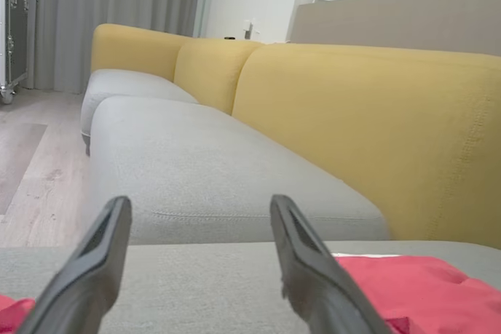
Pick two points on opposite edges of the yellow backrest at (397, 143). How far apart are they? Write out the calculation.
Real size ~ 41.4 cm
Edges: (389, 225), (408, 50)
Size in pixels = sqrt((408 - 389)**2 + (225 - 50)**2) = 176 px
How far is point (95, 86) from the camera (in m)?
1.790
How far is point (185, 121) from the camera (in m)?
1.107
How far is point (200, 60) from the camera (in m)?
2.099
